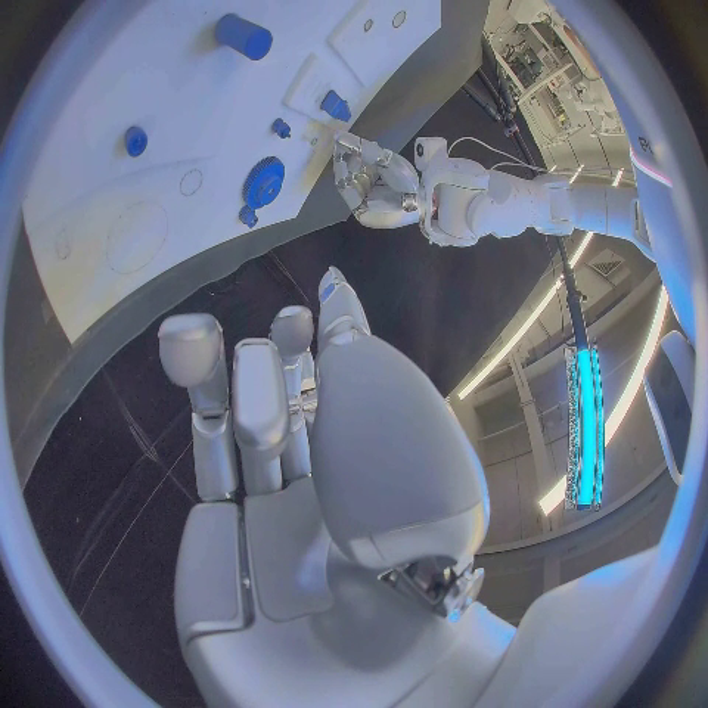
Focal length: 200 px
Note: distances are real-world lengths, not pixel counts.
The estimated distance from point (221, 195) to point (232, 311) is 65.6 cm.
Taking depth into account, point (477, 304) and point (229, 168) are 116.0 cm apart.
Point (452, 317) sits 102.7 cm from the camera.
Of the pair point (298, 192) and point (229, 168), the one farther out is point (298, 192).
The camera sees point (232, 311) at a depth of 73.5 cm.
In camera coordinates, point (221, 195) has a depth of 17.0 cm.
The range from the camera to point (477, 304) is 94.8 cm.
